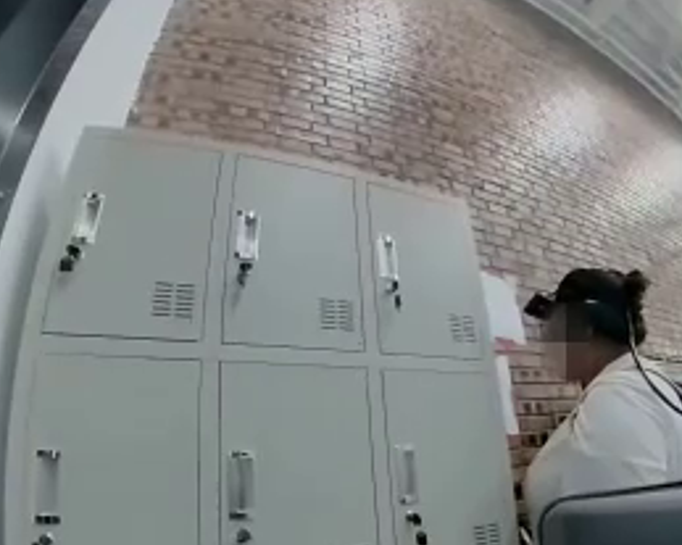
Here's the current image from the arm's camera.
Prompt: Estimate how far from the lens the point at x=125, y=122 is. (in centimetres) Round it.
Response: Looks like 128 centimetres.

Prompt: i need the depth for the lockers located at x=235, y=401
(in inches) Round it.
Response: I'd estimate 24 inches.

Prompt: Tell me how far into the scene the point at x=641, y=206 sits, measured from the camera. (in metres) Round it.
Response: The camera is 2.72 metres from the point at x=641, y=206.

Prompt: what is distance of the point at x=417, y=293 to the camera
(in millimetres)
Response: Close to 844 millimetres.

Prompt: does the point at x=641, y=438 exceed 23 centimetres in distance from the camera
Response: Yes.

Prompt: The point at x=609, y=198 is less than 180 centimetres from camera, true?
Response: No.

